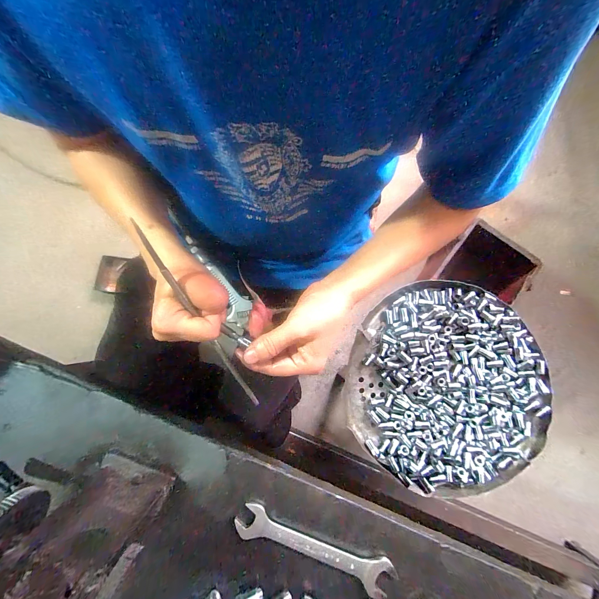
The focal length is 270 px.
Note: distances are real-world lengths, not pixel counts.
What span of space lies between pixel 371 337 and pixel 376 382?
0.291ft

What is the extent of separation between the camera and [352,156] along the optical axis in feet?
0.725

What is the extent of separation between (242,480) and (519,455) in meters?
0.511

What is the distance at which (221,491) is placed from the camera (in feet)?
0.984

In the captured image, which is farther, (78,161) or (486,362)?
(486,362)

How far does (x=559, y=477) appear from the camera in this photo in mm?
911

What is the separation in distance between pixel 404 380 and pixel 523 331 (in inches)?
10.05

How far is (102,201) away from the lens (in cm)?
30.8

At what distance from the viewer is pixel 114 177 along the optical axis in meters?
0.293

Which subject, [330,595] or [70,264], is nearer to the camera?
[330,595]

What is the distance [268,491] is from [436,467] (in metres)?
0.345

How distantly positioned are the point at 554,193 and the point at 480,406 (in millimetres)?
1229

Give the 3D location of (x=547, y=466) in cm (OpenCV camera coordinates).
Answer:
(86.4, 58.4, 93.0)

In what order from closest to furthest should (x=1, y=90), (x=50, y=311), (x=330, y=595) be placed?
1. (x=1, y=90)
2. (x=330, y=595)
3. (x=50, y=311)

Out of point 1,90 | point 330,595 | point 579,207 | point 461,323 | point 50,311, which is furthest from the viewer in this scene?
point 579,207

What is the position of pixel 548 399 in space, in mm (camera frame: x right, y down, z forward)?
(461, 185, 495)

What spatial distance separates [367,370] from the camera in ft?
1.699

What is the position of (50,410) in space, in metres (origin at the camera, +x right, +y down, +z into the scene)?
(-0.292, 0.131, 0.314)

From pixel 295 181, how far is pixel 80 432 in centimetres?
37.0

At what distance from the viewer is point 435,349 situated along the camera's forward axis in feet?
1.696

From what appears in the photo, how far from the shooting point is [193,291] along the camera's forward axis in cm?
22.8

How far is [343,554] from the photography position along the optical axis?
0.947 ft

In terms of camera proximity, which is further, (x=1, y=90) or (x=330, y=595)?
(x=330, y=595)
